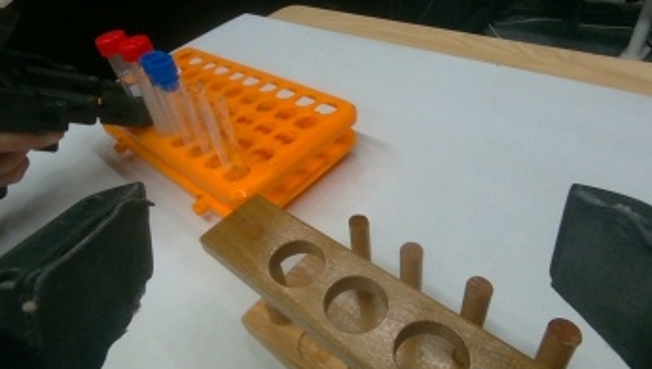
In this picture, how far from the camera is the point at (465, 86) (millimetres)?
397 millimetres or so.
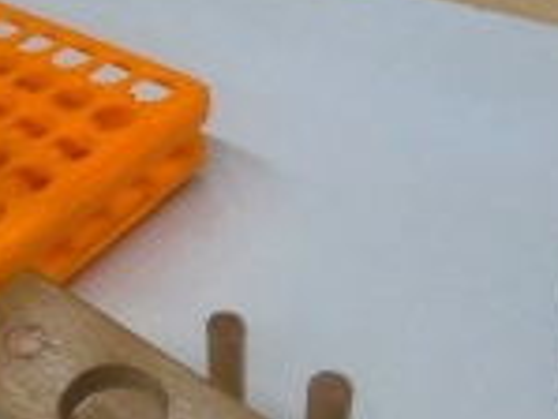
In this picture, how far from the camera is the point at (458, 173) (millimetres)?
354 millimetres or so.
